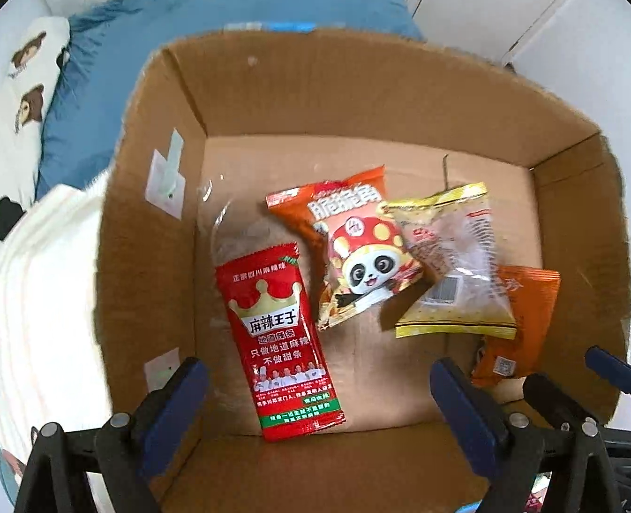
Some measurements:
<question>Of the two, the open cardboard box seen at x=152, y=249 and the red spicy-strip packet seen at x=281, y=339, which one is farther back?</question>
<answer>The red spicy-strip packet</answer>
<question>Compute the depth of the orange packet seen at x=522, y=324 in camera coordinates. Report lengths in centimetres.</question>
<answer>~18cm</answer>
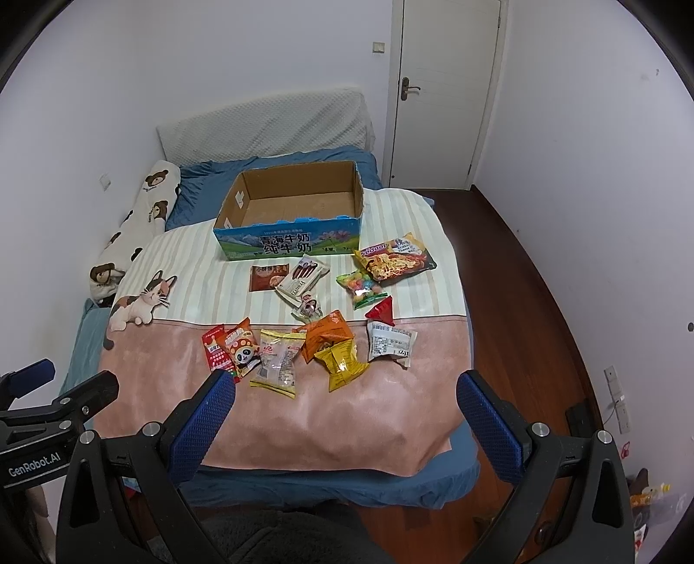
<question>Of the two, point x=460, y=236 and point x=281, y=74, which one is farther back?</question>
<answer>Point x=460, y=236</answer>
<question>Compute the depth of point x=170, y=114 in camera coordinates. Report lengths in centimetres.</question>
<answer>~129cm</answer>
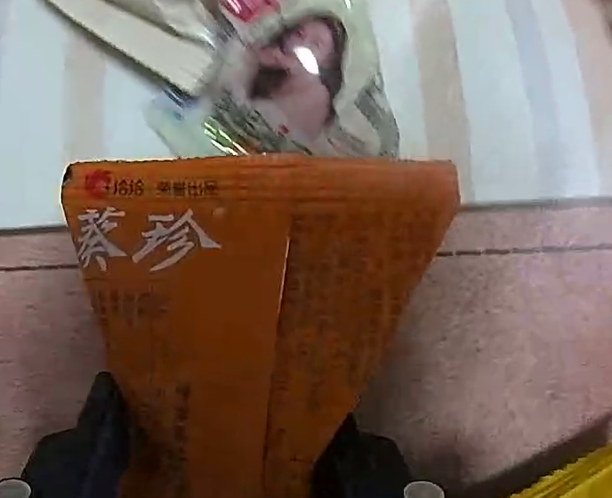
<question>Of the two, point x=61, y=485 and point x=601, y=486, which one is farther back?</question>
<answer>Point x=601, y=486</answer>
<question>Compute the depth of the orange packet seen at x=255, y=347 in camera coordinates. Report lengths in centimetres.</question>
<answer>~8cm</answer>
